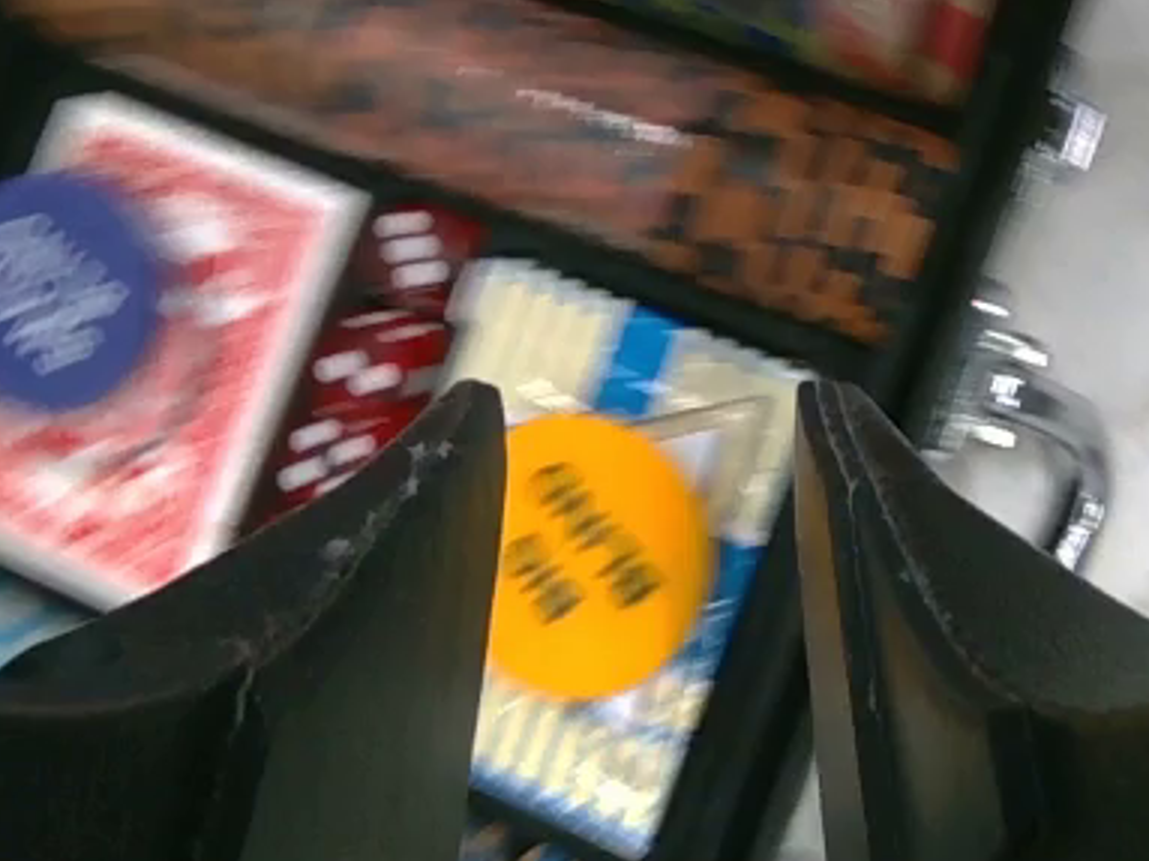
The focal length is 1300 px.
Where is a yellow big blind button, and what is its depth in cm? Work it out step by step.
Pixel: (607, 562)
Endpoints: (591, 697), (617, 423)
Apparent span = √((617 - 591)² + (697 - 423)²) = 275 px
Physical span ≈ 4.7 cm
Depth = focal length · physical span / apparent span = 1300 · 4.7 / 275 = 22.2 cm
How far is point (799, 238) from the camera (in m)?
0.220
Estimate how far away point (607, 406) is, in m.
0.236
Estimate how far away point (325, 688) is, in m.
0.075
